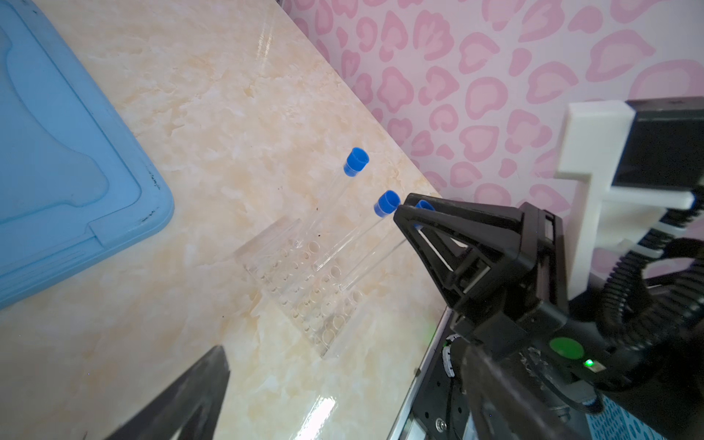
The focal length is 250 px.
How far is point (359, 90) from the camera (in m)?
0.611
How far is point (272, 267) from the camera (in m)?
0.295
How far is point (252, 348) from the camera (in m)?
0.250
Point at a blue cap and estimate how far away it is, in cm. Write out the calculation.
Position in the image: (358, 159)
Edge pixels: (348, 175), (363, 150)
Apparent size = sqrt((363 - 348)^2 + (175 - 150)^2) = 29 px
Real size: about 2.3 cm
Distance from the camera = focal length * real size / apparent size = 250 * 2.3 / 29 = 19.8 cm
